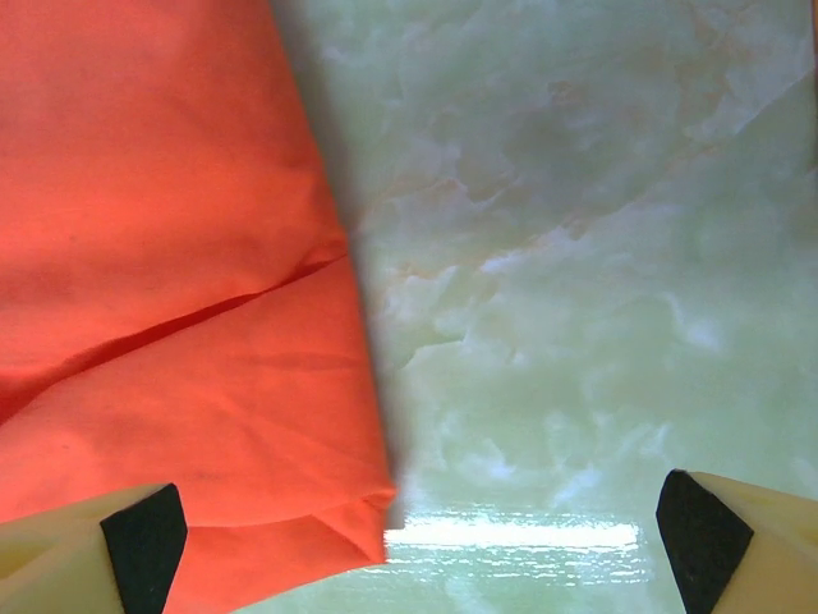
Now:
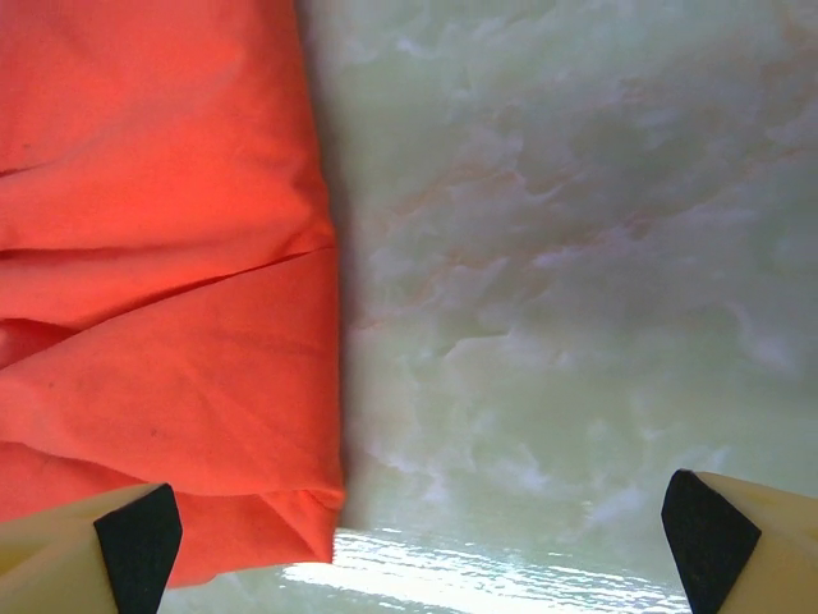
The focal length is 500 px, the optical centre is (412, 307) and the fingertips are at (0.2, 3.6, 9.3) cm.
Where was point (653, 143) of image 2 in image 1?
[584, 145]
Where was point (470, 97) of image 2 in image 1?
[404, 105]
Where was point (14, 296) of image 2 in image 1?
out of view
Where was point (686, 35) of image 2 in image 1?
[606, 35]
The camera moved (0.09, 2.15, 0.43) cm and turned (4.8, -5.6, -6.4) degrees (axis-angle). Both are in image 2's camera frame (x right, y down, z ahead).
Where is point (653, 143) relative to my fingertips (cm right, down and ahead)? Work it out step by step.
Match in image 1: (584, 145)
Lens distortion: small
Without the rotation = (584, 145) rotated by (-4.8, 5.6, 6.4) degrees = (651, 208)
Parallax in y = 208 - 143 = 65 px
Pixels from centre = 208 - 307 = -99 px
Depth = (focal length * move down - pixels from centre * move ahead) / parallax = (500 * 2.15 - (-99) * 0.43) / 65 = (1075 - (-42.57)) / 65 = 1117.57 / 65 = 17.2 cm
Right of the camera = (x - centre x) * depth / focal length = (653 - 412) * 17.2 / 500 = 8.3 cm
Down from the camera = (y - centre y) * depth / focal length = (143 - 307) * 17.2 / 500 = -5.6 cm
From the fingertips = (right, down, depth) - fingertips = (8.3, -5.6, 17.2) - (0.2, 3.6, 9.3) = (8.1, -9.2, 7.9) cm
Would the fingertips close on that exact spot? no
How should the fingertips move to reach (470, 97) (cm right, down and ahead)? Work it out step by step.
Match in image 1: (404, 105)
Lens distortion: small
Without the rotation = (404, 105) rotated by (-4.8, 5.6, 6.4) degrees = (472, 154)
Parallax in y = 154 - 97 = 57 px
Pixels from centre = 154 - 307 = -153 px
Depth = (focal length * move down - pixels from centre * move ahead) / parallax = (500 * 2.15 - (-153) * 0.43) / 57 = (1075 - (-65.79)) / 57 = 1140.79 / 57 = 20.0 cm
Right of the camera = (x - centre x) * depth / focal length = (470 - 412) * 20.0 / 500 = 2.3 cm
Down from the camera = (y - centre y) * depth / focal length = (97 - 307) * 20.0 / 500 = -8.4 cm
From the fingertips = (right, down, depth) - fingertips = (2.3, -8.4, 20.0) - (0.2, 3.6, 9.3) = (2.1, -12.0, 10.7) cm
Would the fingertips close on that exact spot? no
